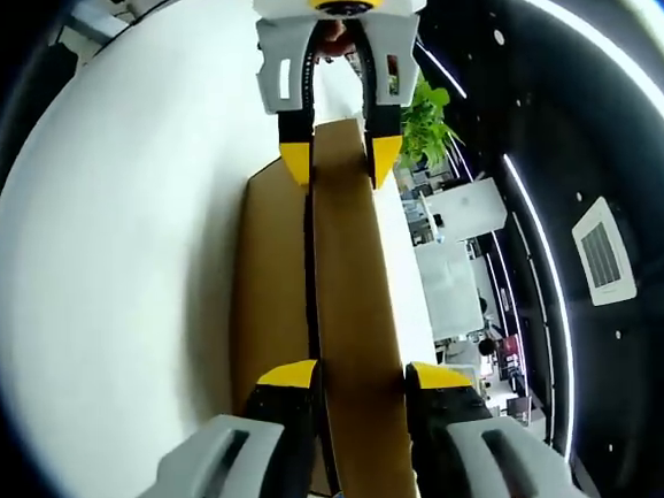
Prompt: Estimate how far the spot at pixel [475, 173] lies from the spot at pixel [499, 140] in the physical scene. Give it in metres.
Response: Best guess: 1.10 m.

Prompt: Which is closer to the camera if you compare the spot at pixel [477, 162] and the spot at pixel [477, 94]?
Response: Pretty sure it's the spot at pixel [477, 94].

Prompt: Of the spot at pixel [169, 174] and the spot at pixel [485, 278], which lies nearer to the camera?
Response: It looks like the spot at pixel [169, 174] is nearer.

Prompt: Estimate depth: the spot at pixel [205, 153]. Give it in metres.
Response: Maybe 0.22 m.

